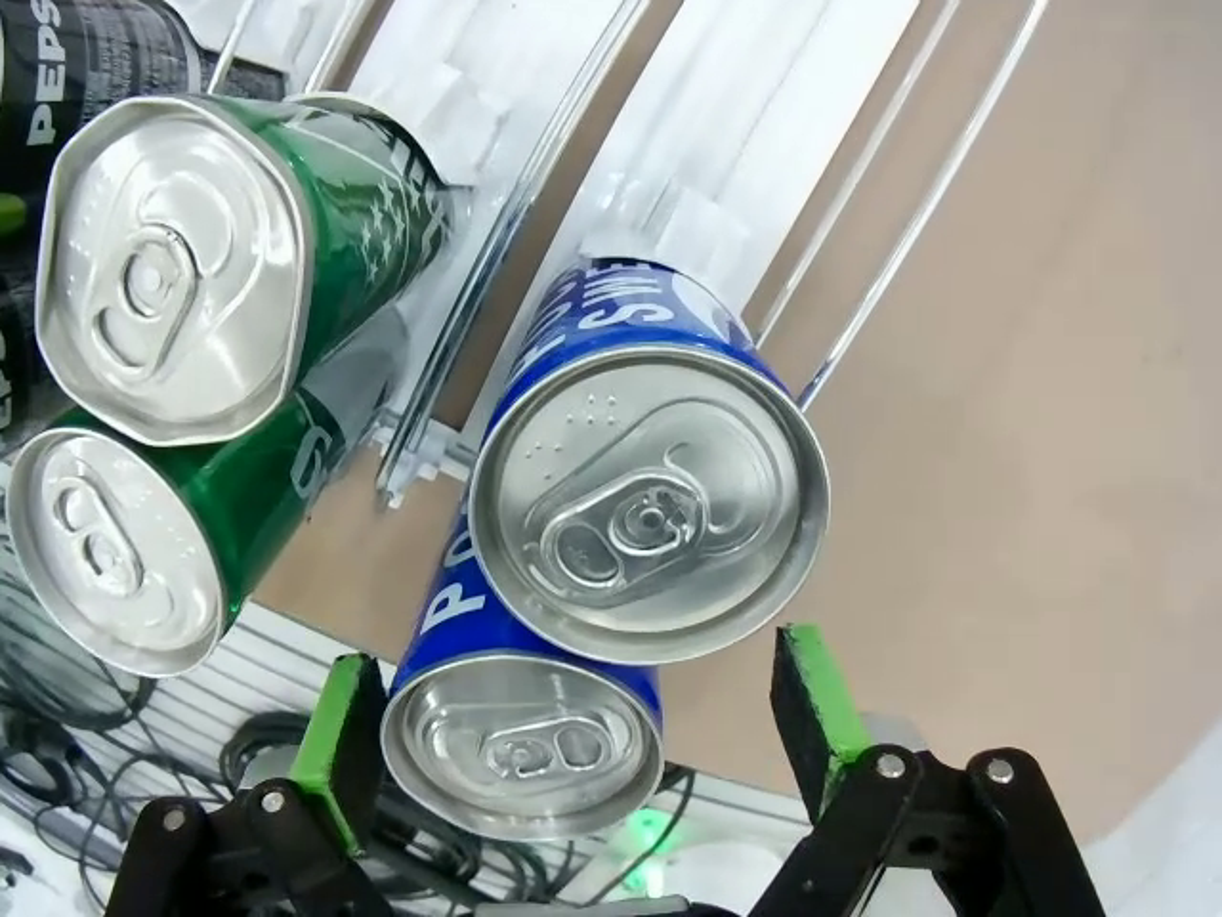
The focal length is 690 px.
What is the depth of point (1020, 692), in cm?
31.2
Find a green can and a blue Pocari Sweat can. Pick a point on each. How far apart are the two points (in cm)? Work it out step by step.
Green can: pixel (226, 237), depth ~ 7.7 cm
Blue Pocari Sweat can: pixel (652, 472), depth ~ 9.3 cm
Offset across the image ~ 6.3 cm
Depth offset = 9.3 - 7.7 = 1.6 cm
Distance = sqrt(offset across the image**2 + depth offset**2) = sqrt(6.3**2 + 1.6**2) = 6.5 cm
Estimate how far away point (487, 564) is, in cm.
9.8
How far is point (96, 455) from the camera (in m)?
0.09
